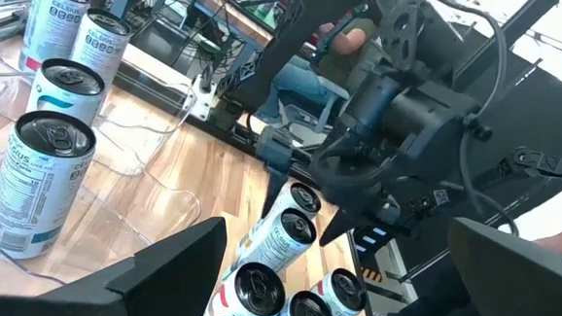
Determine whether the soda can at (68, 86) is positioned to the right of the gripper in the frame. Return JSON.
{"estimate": false}
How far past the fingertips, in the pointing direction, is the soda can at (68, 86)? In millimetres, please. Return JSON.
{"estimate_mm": 221}
